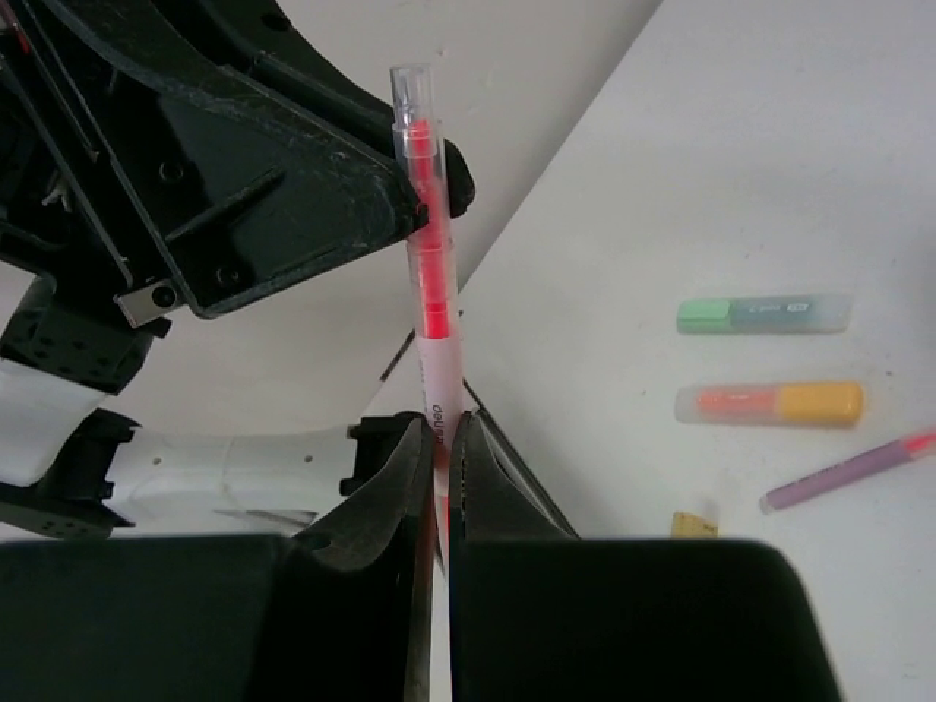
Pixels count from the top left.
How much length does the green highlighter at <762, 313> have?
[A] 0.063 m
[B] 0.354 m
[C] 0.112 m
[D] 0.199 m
C
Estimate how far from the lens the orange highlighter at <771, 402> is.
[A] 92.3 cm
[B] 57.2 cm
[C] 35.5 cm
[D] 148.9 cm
C
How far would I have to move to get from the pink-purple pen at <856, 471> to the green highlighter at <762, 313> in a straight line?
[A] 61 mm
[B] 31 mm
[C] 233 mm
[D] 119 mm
D
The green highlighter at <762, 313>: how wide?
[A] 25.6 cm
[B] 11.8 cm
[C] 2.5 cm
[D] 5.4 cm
C
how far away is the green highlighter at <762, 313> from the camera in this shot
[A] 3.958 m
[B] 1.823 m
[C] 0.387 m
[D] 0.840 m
C
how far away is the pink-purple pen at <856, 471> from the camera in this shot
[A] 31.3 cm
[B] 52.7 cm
A
